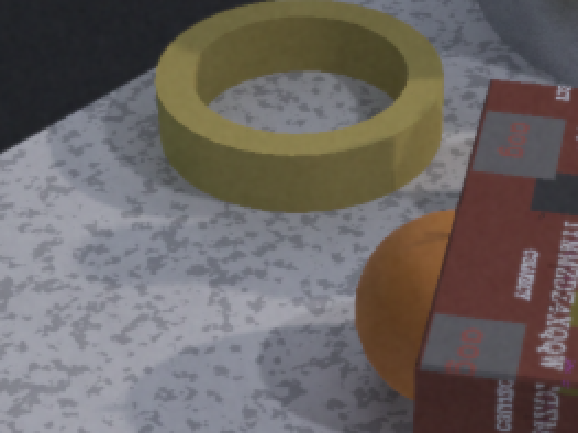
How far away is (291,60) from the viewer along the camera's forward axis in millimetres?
688

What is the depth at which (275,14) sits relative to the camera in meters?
0.678

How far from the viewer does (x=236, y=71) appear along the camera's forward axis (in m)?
0.681

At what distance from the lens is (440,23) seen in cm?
71.6

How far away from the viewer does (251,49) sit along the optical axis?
68.0 cm
